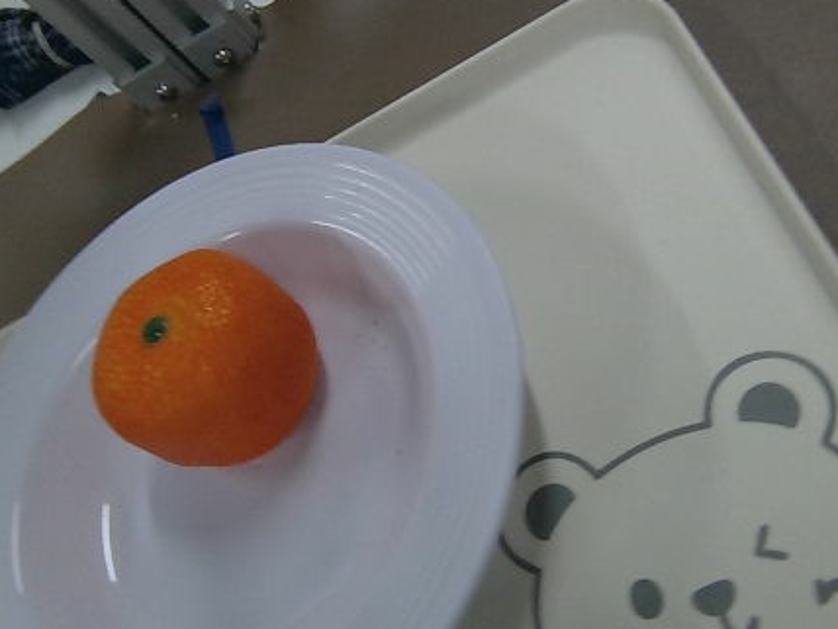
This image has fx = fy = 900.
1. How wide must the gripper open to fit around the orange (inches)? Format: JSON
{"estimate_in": 2.6}
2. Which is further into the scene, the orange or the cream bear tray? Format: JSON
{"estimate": "cream bear tray"}
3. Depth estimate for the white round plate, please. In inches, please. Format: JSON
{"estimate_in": 11.4}
